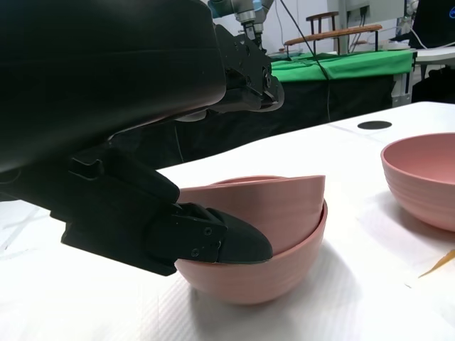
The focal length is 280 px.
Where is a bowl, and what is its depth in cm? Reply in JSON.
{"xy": [253, 283], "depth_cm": 16.5}
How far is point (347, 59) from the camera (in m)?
0.955
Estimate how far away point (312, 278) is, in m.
0.211
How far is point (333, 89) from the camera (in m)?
0.906
